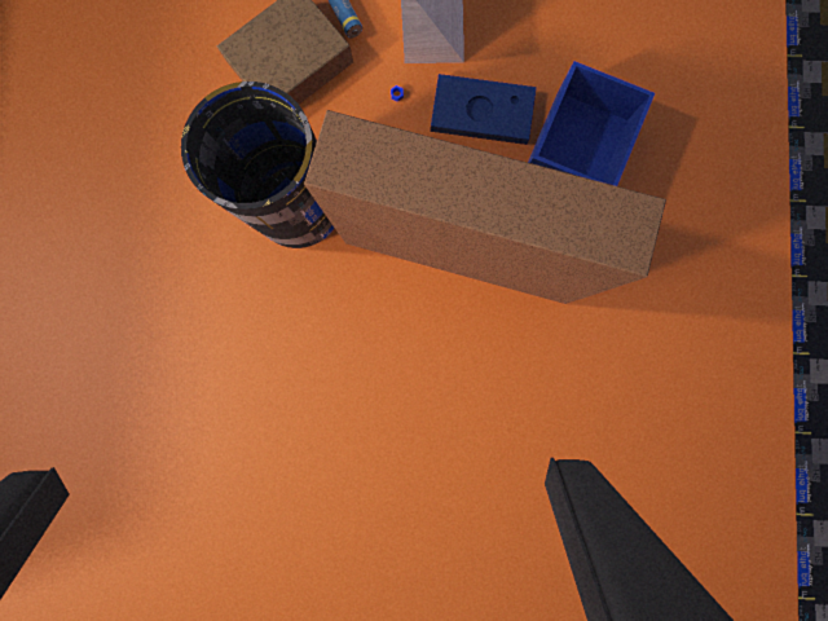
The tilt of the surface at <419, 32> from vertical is 0 degrees.
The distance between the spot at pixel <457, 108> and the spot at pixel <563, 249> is 19.1 cm.
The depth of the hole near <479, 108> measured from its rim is 0.4 cm.
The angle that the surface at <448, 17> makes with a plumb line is 28 degrees.
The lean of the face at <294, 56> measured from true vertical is 90 degrees.
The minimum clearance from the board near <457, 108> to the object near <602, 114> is 0.6 cm.
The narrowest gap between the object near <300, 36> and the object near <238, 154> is 3.5 cm.
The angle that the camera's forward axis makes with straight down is 5 degrees.
